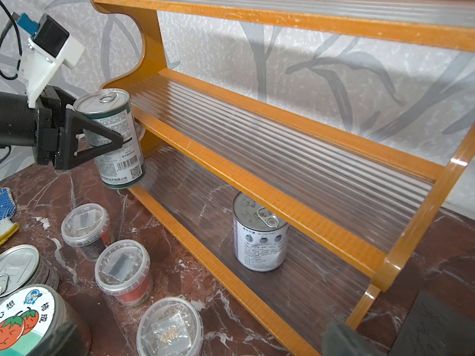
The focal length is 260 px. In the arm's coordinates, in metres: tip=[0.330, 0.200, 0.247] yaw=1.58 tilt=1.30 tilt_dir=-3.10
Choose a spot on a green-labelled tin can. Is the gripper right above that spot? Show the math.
Green-labelled tin can: at (128, 162)
Going straight down, the gripper lands: below the picture
Error right in the picture ≈ -0.128 m
Error up in the picture ≈ 0.273 m
Picture right, in the arm's axes = (cos(yaw), sin(yaw)) = (cos(1.58), sin(1.58)) = (-0.009, 1.000)
Picture up, in the arm's axes = (-sin(yaw), cos(yaw)) = (-1.000, -0.009)
Move = error right × picture right + error up × picture up = -0.128 × (-0.009, 1.000) + 0.273 × (-1.000, -0.009) = (-0.272, -0.130) m
Goal = tip + move = (0.330, 0.200) + (-0.272, -0.130) = (0.058, 0.070) m
Distance to move = √((-0.272)² + (-0.130)²) = 0.301 m
Lined up (within 0.02 m)? 0.301 ≥ 0.02, so no
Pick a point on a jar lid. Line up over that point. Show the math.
Jar lid: at (19, 327)
Going straight down, the gripper lands: below the picture
Error right in the picture ≈ -0.213 m
Error up in the picture ≈ 0.070 m
Picture right, in the arm's axes = (cos(yaw), sin(yaw)) = (cos(1.58), sin(1.58)) = (-0.009, 1.000)
Picture up, in the arm's axes = (-sin(yaw), cos(yaw)) = (-1.000, -0.009)
Move = error right × picture right + error up × picture up = -0.213 × (-0.009, 1.000) + 0.070 × (-1.000, -0.009) = (-0.068, -0.214) m
Goal = tip + move = (0.330, 0.200) + (-0.068, -0.214) = (0.262, -0.014) m
Distance to move = √((-0.068)² + (-0.214)²) = 0.225 m
Already lined up (within 0.02 m)? 0.225 ≥ 0.02, so no
